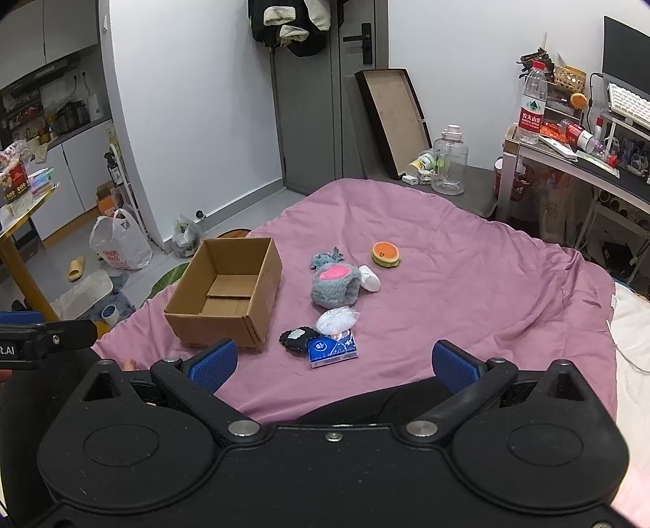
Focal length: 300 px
Operator: Length of the straight line joining the black pouch located at [297, 339] and the blue tissue pack located at [333, 348] (centimetres)?
Robot: 6.5 centimeters
Operator: Length of the straight line joining the leaning tray located at [392, 122] and the orange burger-like toy located at [386, 254] (centimetres)?
Robot: 67.4 centimeters
Operator: Length of the straight line joining the pink bedspread located at [467, 293] and the desk located at [569, 159] (centimetres)?
Robot: 46.0 centimeters
